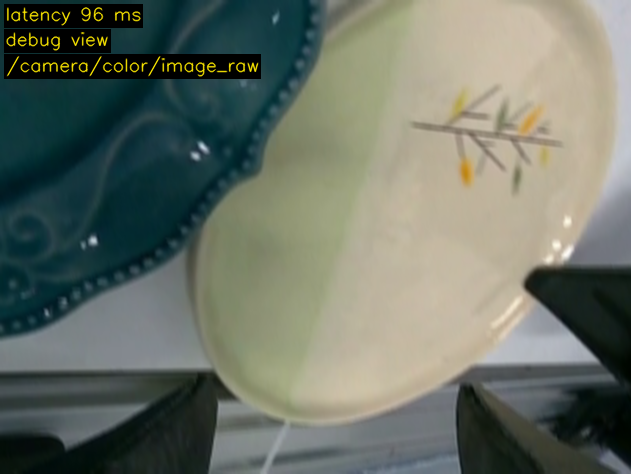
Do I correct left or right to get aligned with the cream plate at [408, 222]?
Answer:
right
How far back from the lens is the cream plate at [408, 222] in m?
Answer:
0.263 m
